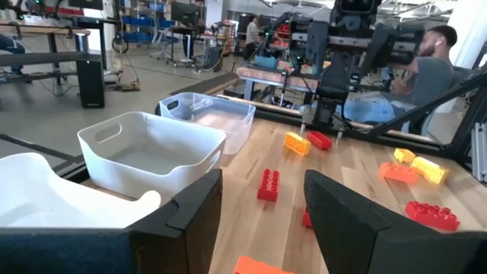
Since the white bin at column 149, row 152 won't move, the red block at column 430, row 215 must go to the left in the image to meet it.
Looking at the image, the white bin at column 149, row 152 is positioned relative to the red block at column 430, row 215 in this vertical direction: up.
